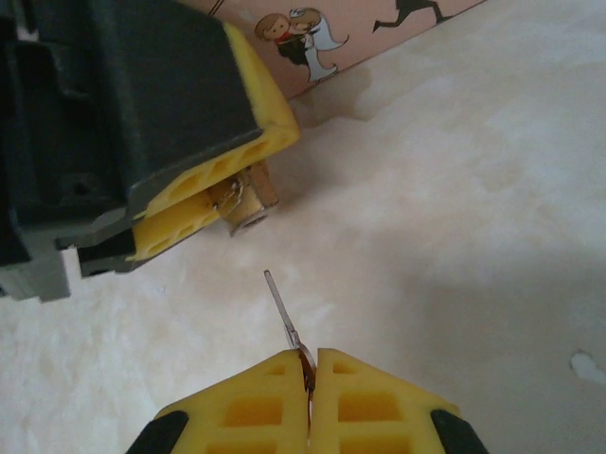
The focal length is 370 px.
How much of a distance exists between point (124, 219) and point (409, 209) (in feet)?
0.286

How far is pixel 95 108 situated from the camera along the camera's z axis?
83 millimetres

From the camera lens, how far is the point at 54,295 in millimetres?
114

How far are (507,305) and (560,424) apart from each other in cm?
3.0

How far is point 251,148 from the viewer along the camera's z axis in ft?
0.362

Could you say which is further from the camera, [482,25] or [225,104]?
[482,25]

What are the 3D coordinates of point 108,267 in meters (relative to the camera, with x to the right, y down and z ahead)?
(-0.064, 0.012, 0.122)

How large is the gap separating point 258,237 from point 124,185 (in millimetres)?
88

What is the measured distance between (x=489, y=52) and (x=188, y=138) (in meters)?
0.104

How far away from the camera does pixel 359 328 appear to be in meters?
0.125

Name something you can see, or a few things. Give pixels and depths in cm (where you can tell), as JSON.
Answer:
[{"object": "padlock", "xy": [247, 200], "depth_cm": 12.0}, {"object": "key", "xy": [281, 307]}]

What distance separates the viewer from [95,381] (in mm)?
211

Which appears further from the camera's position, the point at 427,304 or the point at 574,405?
the point at 427,304

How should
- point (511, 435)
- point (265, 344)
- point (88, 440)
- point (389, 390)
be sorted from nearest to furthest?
point (389, 390)
point (511, 435)
point (265, 344)
point (88, 440)

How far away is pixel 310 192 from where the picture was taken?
15.4cm

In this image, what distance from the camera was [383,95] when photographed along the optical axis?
0.474ft

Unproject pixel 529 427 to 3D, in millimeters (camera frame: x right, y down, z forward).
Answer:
(56, 49, 92)

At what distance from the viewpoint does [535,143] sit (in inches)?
4.25
